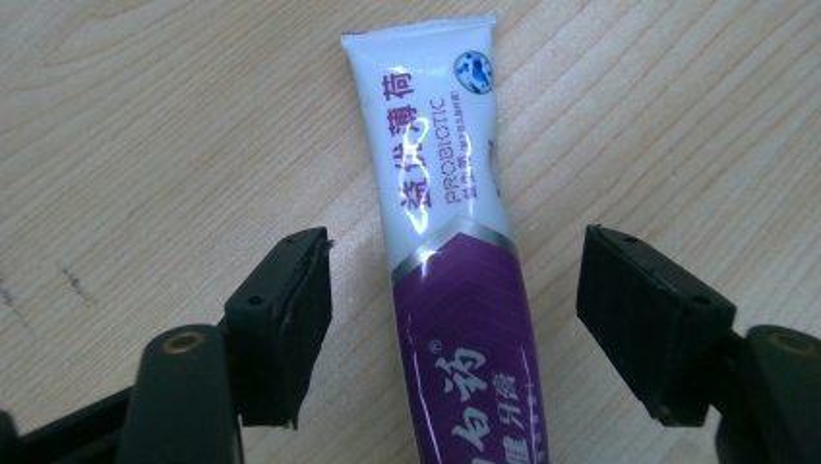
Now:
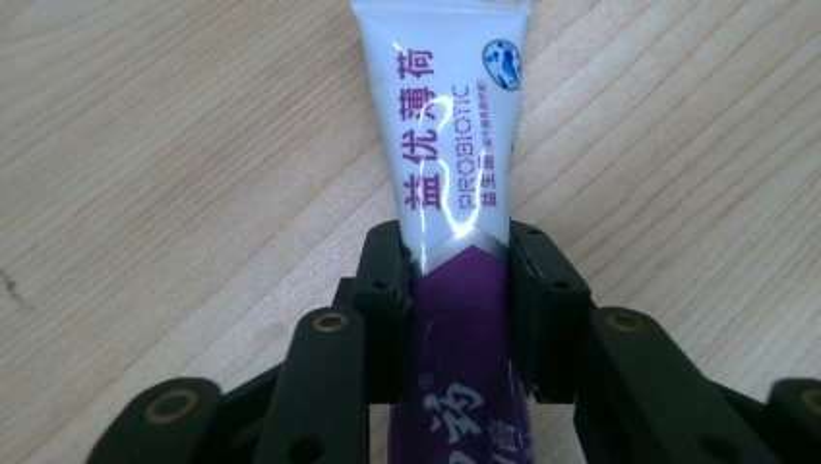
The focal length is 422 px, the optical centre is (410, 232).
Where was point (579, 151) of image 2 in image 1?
[576, 138]
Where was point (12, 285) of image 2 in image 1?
[76, 281]
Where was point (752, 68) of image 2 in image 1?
[725, 58]
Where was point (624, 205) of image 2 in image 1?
[617, 184]
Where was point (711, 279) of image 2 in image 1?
[697, 245]
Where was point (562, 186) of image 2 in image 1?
[562, 170]
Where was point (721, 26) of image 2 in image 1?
[696, 21]
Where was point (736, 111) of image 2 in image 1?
[713, 96]
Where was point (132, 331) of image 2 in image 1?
[185, 317]
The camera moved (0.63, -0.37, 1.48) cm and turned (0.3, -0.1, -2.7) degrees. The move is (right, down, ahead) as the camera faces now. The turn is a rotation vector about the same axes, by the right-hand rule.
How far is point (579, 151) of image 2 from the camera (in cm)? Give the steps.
Same point in image 1: (576, 138)
Lens distortion: small
Corrected for the turn = (576, 138) rotated by (-0.3, 0.1, 2.7) degrees = (581, 148)
Shift in y = 148 − 151 = -3 px, too small to triangulate
Estimated depth ≈ 11.4 cm
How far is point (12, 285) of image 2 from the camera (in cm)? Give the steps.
Same point in image 1: (76, 281)
Lens distortion: small
Corrected for the turn = (76, 281) rotated by (-0.3, 0.1, 2.7) degrees = (75, 267)
Shift in x = 75 − 12 = 63 px
Pixels from centre = 75 − 410 = -335 px
Depth = (focal length × move right − pixels from centre × move ahead) ÷ shift = (422 × 0.63 − (-335) × 1.48) ÷ 63 = (265.86 − (-495.8)) ÷ 63 = 761.66 ÷ 63 = 12.1 cm
